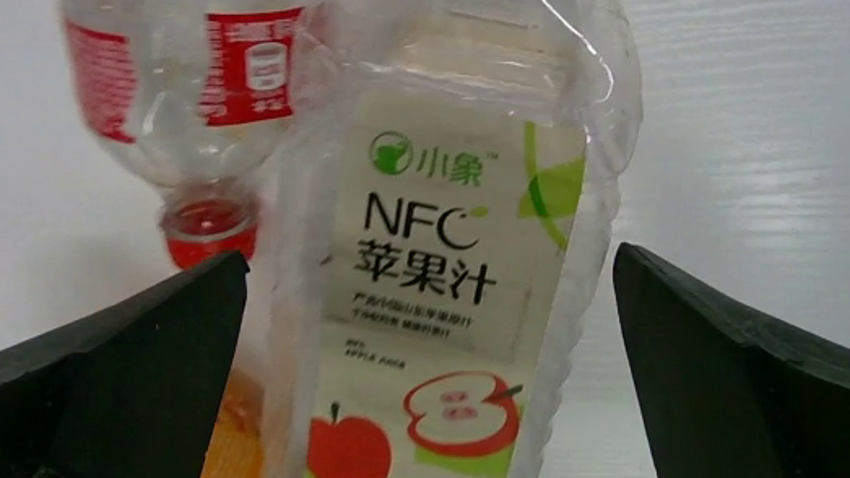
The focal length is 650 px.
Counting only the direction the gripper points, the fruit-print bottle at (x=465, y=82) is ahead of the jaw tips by 1.8 cm.
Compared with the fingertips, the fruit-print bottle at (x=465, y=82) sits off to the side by 0.8 cm to the right.
